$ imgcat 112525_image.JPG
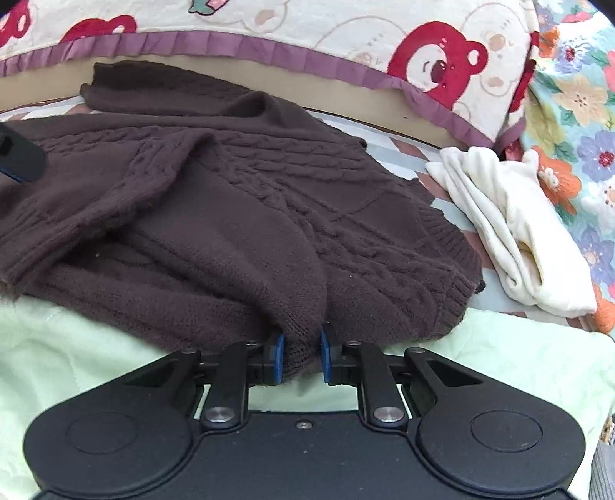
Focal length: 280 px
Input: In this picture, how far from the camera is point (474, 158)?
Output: 35 cm
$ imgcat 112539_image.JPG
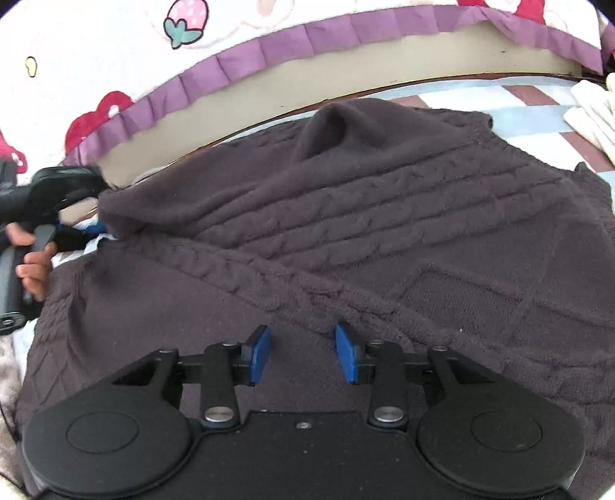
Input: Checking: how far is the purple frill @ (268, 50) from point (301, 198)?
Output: 22 cm
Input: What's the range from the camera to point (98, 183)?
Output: 23 cm
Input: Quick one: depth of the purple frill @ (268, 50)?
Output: 28 cm
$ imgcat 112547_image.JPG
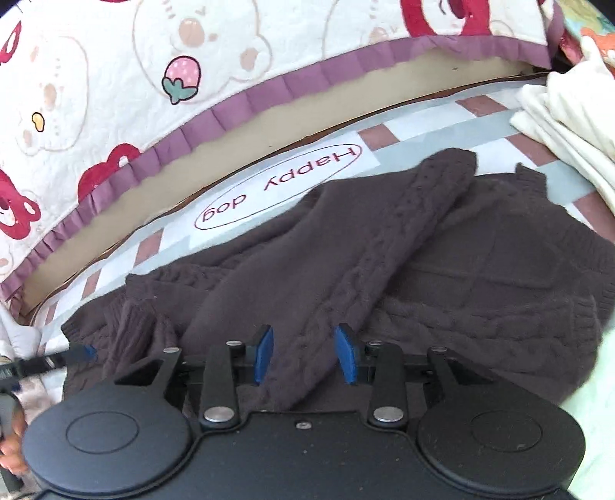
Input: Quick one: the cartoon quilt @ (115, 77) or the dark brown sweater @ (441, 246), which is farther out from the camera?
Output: The cartoon quilt
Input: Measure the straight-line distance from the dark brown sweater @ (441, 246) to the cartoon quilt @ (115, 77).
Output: 48 cm
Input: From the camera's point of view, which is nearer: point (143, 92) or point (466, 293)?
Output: Point (466, 293)
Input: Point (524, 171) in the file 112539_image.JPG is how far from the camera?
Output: 17 cm
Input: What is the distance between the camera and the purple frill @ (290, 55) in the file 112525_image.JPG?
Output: 40 cm
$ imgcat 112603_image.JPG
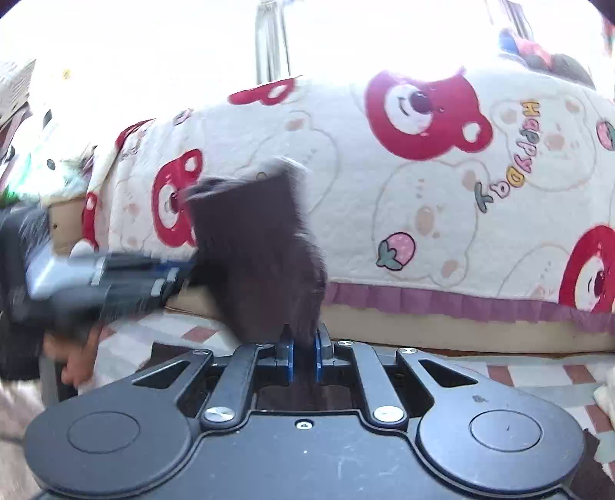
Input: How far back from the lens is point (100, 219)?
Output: 77 cm
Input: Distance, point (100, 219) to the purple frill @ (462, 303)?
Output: 105 cm
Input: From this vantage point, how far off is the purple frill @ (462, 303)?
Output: 45 cm
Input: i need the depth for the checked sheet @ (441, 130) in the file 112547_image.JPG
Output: 33 cm
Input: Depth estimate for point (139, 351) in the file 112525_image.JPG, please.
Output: 13 cm
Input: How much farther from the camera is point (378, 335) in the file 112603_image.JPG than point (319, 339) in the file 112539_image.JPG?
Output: 37 cm
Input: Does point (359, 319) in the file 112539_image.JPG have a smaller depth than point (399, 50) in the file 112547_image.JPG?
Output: Yes
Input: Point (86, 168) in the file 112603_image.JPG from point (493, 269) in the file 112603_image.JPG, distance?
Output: 127 cm
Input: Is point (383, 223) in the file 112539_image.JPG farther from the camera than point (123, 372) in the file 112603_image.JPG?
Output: No
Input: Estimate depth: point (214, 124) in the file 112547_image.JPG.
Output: 38 cm
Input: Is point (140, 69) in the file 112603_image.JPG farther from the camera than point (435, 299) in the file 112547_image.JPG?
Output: Yes
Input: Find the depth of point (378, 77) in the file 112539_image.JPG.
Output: 31 cm
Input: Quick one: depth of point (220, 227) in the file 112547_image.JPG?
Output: 39 cm
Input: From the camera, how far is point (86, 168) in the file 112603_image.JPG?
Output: 79 cm
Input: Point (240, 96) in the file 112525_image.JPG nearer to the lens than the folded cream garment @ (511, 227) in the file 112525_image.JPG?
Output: No
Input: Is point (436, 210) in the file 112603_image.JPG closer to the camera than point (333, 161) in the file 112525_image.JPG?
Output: No
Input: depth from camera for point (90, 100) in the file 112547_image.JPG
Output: 29 cm
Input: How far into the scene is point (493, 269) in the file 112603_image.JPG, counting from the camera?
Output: 41 cm
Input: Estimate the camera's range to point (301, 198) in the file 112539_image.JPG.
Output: 23 cm
